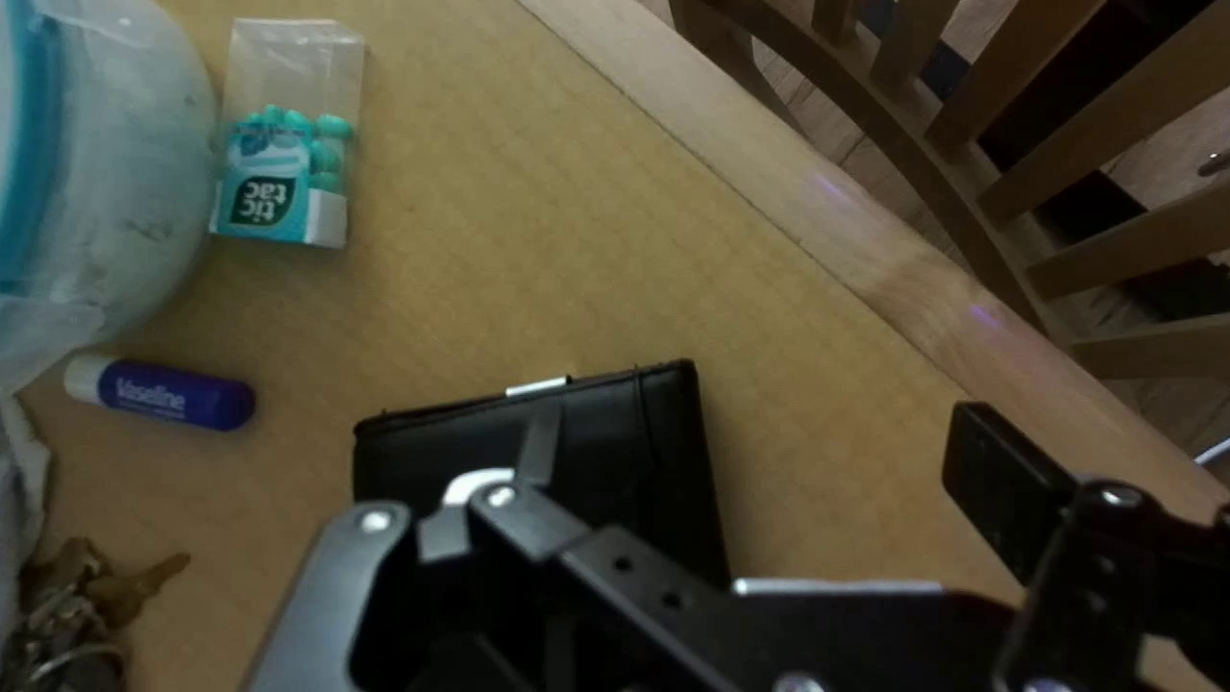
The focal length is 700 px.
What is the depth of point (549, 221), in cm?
22.2
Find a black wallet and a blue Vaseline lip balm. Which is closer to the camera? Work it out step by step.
Black wallet: at (602, 442), depth ≈ 19.6 cm
Blue Vaseline lip balm: at (163, 394), depth ≈ 24.1 cm
Depths: 19.6 < 24.1
Answer: black wallet
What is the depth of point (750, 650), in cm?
7.4
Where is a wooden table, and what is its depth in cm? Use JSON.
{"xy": [462, 240], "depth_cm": 23.0}
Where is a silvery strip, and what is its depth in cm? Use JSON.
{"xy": [539, 385], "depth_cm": 21.6}
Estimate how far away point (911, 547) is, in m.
0.196
